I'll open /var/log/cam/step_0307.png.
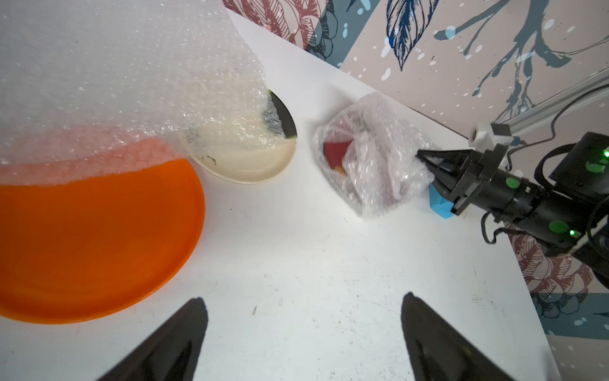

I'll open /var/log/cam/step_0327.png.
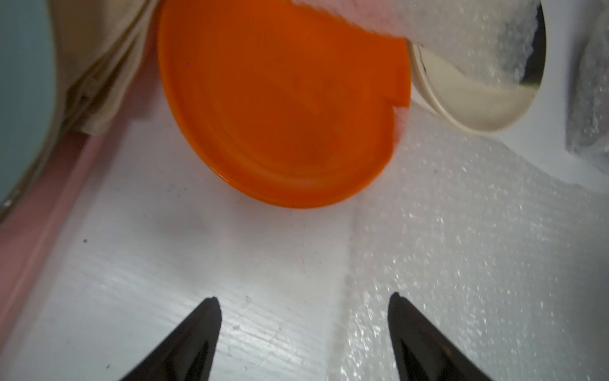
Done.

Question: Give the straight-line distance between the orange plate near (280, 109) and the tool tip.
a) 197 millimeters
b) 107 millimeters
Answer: b)

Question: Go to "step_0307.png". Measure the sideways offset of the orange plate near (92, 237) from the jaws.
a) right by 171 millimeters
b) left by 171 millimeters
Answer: b)

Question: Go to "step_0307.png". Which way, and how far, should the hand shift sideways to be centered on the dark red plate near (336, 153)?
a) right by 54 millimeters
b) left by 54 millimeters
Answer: a)

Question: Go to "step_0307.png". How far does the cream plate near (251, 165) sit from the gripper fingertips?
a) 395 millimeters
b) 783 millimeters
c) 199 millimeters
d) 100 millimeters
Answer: c)

